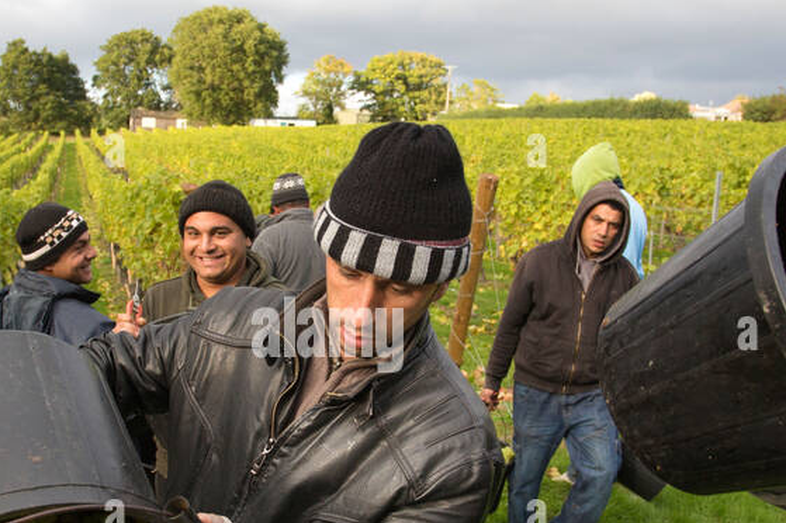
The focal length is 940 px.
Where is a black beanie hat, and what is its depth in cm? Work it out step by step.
Pixel: (401, 207)
Endpoints: (381, 277), (423, 125)
Span in pixels = sqrt((423 - 381)^2 + (277 - 125)^2) = 158 px
Physical span ≈ 19.8 cm
Distance from the camera = focal length * physical span / span in pixels = 940 * 19.8 / 158 = 117.8 cm
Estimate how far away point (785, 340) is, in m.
0.81
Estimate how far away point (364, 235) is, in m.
1.18
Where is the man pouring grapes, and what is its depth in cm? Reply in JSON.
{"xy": [329, 411], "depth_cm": 122.9}
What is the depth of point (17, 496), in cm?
82.6
